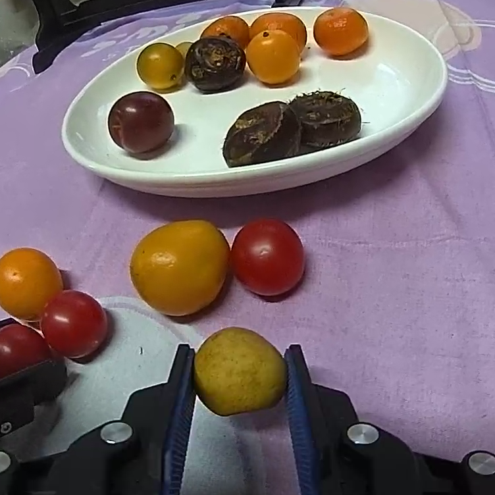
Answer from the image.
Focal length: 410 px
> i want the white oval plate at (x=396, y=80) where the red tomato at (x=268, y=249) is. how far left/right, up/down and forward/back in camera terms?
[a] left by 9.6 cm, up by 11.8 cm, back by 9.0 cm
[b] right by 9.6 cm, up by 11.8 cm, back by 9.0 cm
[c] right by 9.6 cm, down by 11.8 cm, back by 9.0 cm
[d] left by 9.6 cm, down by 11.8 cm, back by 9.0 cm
[d]
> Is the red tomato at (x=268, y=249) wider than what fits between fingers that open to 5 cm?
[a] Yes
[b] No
[b]
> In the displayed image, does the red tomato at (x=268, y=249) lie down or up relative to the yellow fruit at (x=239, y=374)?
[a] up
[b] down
[a]
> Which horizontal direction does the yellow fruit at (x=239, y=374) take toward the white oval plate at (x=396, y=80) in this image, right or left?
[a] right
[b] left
[a]
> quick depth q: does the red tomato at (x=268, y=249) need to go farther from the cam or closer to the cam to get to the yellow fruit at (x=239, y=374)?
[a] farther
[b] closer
[b]
